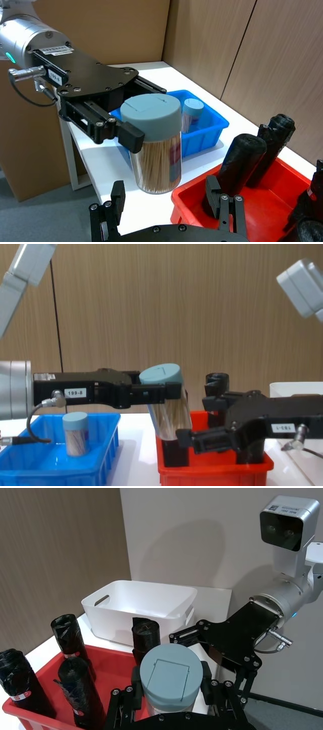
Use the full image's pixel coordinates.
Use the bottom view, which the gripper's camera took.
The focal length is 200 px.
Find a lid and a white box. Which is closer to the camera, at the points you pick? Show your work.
Lid: pixel (171, 679), depth: about 15.6 cm
White box: pixel (147, 606), depth: about 69.9 cm
Comparison: 15.6 < 69.9
Closer: lid
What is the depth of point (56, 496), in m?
0.566
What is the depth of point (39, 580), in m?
0.555
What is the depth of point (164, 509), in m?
0.794
